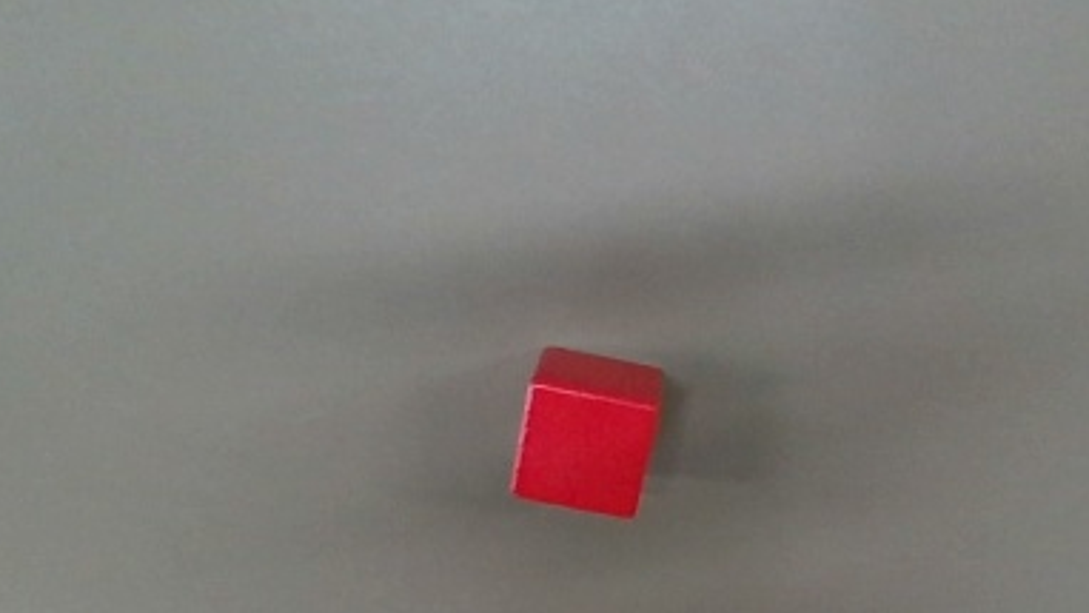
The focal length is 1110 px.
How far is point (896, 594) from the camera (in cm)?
49.3
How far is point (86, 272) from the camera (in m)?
0.441
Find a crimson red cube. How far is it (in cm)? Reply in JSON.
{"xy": [591, 434], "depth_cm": 41.2}
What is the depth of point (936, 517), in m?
0.480
